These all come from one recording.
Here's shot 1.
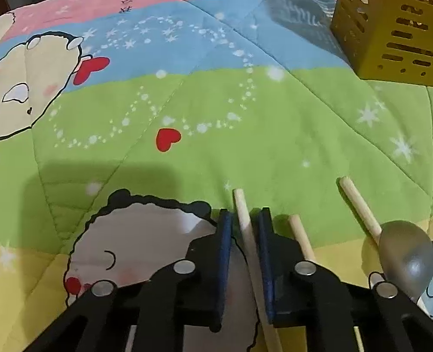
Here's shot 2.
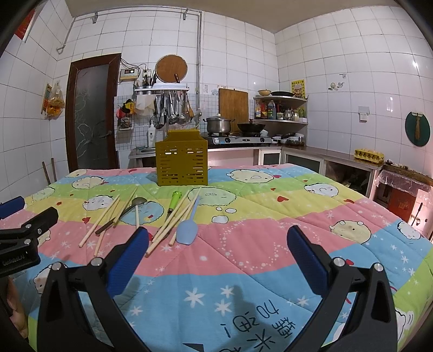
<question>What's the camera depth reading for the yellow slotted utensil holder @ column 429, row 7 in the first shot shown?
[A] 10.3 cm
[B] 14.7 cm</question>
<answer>A</answer>
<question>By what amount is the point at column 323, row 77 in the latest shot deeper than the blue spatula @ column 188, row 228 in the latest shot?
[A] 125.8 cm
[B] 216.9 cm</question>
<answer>A</answer>
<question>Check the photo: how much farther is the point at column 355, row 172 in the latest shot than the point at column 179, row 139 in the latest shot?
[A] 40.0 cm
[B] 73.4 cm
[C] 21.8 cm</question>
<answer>B</answer>
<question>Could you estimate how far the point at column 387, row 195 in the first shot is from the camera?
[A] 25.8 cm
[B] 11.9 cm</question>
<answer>B</answer>
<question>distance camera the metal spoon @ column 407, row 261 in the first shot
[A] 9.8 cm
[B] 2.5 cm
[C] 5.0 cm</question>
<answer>A</answer>
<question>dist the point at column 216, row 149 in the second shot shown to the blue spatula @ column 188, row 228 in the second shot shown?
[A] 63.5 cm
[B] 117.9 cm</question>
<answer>B</answer>
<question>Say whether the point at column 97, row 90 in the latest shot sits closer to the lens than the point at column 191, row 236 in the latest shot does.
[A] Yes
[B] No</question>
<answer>B</answer>
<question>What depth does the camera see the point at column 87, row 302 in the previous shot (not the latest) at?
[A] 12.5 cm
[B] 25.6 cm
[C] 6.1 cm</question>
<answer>C</answer>
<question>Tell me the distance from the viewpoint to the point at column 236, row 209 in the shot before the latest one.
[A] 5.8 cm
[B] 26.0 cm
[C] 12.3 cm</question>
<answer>C</answer>
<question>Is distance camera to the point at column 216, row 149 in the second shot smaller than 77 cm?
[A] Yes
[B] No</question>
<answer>B</answer>
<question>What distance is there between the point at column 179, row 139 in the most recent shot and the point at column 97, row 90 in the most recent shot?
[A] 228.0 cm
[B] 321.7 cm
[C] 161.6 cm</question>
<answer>C</answer>
